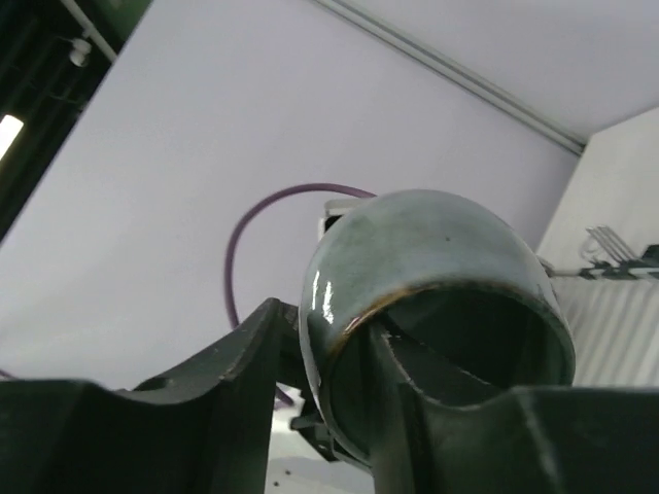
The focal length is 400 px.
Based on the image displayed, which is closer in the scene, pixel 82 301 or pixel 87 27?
pixel 82 301

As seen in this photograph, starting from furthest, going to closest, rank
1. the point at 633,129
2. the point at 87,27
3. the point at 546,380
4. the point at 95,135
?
1. the point at 87,27
2. the point at 95,135
3. the point at 633,129
4. the point at 546,380

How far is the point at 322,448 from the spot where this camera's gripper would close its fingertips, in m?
0.286

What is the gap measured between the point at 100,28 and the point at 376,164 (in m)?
2.163

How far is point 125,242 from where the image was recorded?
79.1cm

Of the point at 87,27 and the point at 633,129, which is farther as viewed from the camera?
the point at 87,27

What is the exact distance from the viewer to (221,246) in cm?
80.8

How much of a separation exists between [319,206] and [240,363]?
750mm

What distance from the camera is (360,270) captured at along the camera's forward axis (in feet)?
0.405

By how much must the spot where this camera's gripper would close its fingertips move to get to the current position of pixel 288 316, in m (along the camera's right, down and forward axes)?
(-0.031, 0.036, 0.194)

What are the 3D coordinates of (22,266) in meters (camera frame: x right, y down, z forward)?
(-0.593, 0.030, 0.770)

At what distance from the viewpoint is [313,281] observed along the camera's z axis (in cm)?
13.9

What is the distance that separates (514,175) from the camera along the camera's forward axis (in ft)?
2.852

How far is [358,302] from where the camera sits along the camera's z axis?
11.7 cm

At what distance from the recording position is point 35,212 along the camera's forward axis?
2.544ft

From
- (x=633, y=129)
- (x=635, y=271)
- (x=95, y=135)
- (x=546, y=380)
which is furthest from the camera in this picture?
(x=95, y=135)

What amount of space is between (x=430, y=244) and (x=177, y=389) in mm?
79

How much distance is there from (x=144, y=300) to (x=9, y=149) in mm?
2034

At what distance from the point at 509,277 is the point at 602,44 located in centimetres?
72.2

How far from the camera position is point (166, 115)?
0.806 metres

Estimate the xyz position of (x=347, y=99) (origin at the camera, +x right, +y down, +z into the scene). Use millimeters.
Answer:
(38, -315, 840)

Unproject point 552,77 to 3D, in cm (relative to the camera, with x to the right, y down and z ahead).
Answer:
(41.7, -32.2, 74.5)

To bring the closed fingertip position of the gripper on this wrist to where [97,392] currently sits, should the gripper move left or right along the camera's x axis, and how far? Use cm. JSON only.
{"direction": "left", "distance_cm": 1.6}

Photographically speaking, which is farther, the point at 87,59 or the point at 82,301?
the point at 87,59

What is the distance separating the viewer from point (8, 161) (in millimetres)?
2188

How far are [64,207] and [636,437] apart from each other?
93.1 centimetres

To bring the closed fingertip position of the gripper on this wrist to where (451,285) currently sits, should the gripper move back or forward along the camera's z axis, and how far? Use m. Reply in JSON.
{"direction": "back", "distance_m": 0.039}
